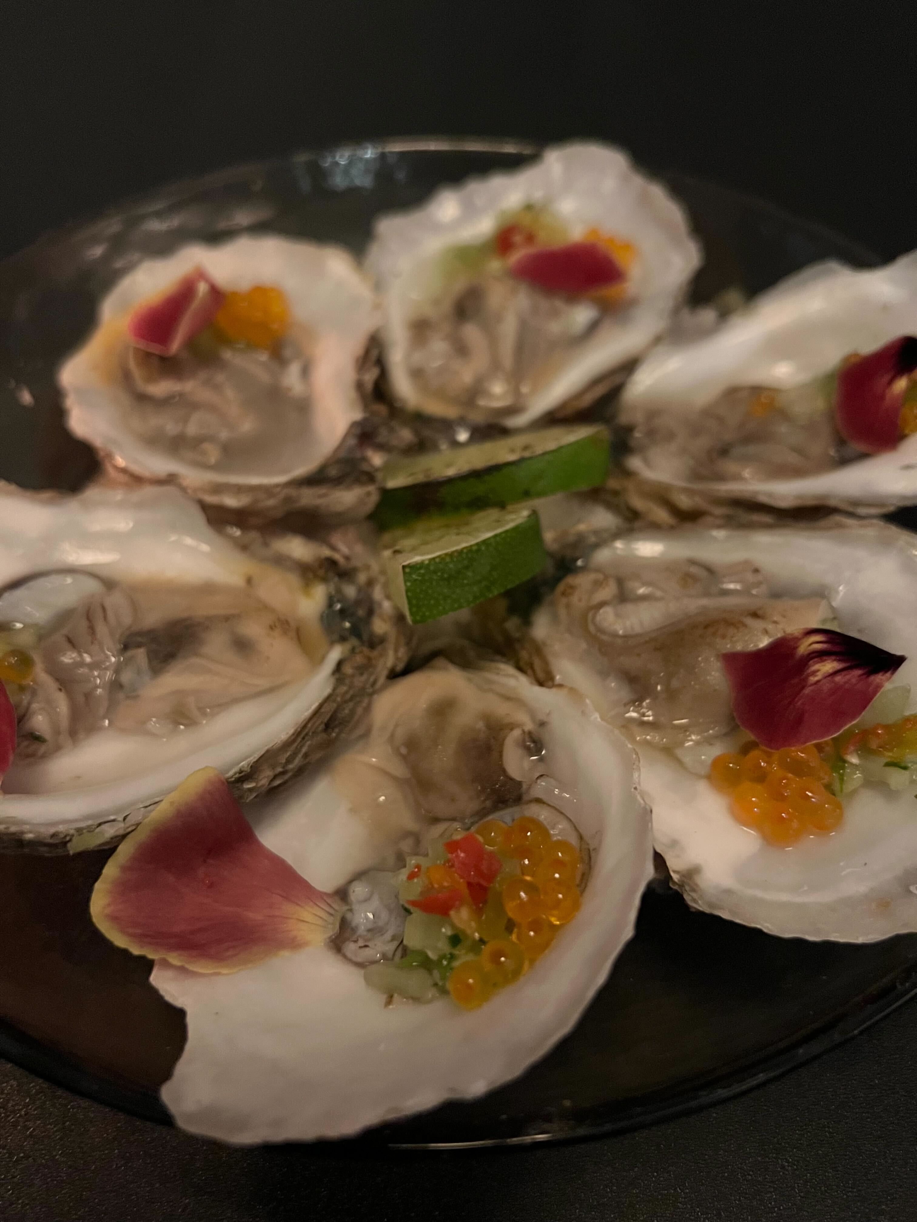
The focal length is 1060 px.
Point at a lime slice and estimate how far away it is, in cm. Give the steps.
Location: (493, 473)
Edge pixels: (380, 500), (608, 449)
Apparent size = √((608 - 380)² + (500 - 449)²) = 234 px
Actual size ≈ 4.4 cm
Depth = focal length × actual size / apparent size = 1060 × 4.4 / 234 = 19.9 cm
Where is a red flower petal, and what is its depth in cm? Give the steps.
Location: (207, 887)
Edge pixels: (109, 860), (336, 924)
Apparent size = √((336 - 109)² + (924 - 860)²) = 236 px
Actual size ≈ 3.4 cm
Depth = focal length × actual size / apparent size = 1060 × 3.4 / 236 = 15.3 cm
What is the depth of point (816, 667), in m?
0.161
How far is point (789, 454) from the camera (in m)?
0.214
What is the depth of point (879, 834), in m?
0.164
